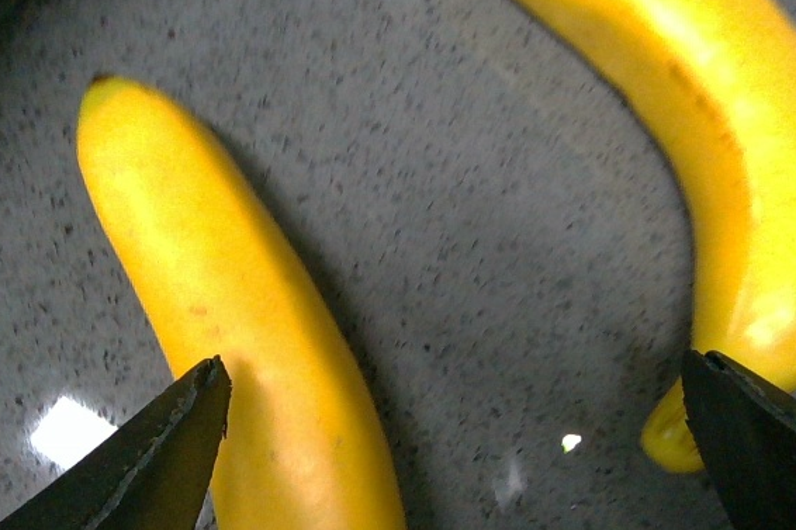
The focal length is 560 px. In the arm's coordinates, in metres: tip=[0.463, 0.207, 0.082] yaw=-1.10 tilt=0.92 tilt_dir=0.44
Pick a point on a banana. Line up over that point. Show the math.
Banana: at (303, 485)
Where the gripper would land: (410, 406)
Offset right in the picture: about -0.023 m
Offset up in the picture: about -0.020 m
Picture right, in the arm's axes = (cos(yaw), sin(yaw)) = (cos(-1.10), sin(-1.10)) = (0.454, -0.891)
Picture up, in the arm's axes = (-sin(yaw), cos(yaw)) = (0.891, 0.454)
Move = offset right * picture right + offset up * picture up = -0.023 * (0.454, -0.891) + (-0.020) * (0.891, 0.454) = (-0.028, 0.011) m
Target = tip + move = (0.463, 0.207) + (-0.028, 0.011) = (0.435, 0.218) m
Length of the move = sqrt((-0.028)^2 + 0.011^2) = 0.030 m
Lined up before moving (within 0.02 m)? 0.030 >= 0.02, so no
